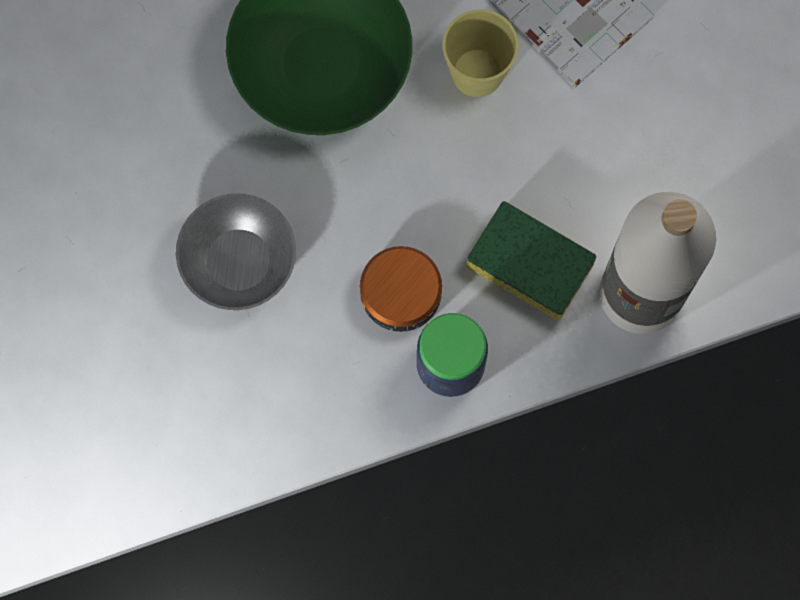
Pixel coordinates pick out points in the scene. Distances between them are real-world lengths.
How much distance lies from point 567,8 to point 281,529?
85.7cm

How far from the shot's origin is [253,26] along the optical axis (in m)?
2.205

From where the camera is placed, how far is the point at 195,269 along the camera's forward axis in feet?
7.085

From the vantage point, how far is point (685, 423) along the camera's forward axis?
2755 mm

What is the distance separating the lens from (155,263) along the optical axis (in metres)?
2.177

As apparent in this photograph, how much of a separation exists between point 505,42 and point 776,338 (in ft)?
2.593

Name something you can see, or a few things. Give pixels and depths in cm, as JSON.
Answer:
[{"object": "cup", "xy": [479, 51], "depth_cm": 222.3}, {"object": "jar", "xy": [451, 354], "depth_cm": 205.3}]

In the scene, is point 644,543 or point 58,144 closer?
point 58,144

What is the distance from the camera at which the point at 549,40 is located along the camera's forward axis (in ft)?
7.282

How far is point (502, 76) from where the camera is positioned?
214.2cm

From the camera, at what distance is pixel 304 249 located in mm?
2180

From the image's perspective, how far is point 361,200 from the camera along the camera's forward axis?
2.191 metres

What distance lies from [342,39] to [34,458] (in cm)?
55.0

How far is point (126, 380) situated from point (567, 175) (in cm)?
51.0

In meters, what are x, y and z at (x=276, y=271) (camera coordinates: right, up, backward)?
(-0.128, 0.030, -2.162)

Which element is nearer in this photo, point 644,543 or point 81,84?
point 81,84

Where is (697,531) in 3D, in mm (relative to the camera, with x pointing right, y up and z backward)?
(390, -303, -2723)
